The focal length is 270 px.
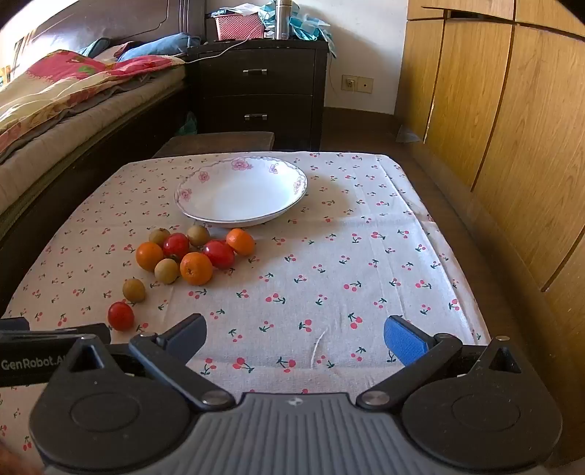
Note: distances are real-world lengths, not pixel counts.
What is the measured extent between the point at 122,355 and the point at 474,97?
0.982m

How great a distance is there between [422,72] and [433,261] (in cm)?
106.7

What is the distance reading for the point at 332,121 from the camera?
130.9cm

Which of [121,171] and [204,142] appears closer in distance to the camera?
[121,171]

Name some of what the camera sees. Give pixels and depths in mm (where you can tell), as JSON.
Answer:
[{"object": "low dark stool", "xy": [219, 140], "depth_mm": 580}, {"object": "dark nightstand", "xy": [259, 91], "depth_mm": 914}, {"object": "bed", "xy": [55, 109]}, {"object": "white floral plate", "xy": [241, 191], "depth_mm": 394}]

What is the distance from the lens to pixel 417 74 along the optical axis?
0.942m

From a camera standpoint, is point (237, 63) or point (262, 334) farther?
point (237, 63)

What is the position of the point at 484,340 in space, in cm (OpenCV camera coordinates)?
(19.5, 8.7, 22.2)

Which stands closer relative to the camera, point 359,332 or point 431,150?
point 359,332

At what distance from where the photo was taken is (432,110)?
88.8 centimetres

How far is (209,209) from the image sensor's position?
0.361 meters

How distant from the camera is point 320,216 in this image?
0.359 meters

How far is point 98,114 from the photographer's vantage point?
419 millimetres

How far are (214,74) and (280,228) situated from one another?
2.898 feet

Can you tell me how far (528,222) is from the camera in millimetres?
480

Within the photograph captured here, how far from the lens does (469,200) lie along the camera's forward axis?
0.740 metres

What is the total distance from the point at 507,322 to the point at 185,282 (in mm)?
717

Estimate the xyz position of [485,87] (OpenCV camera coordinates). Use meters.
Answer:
(0.567, -0.498, 0.548)
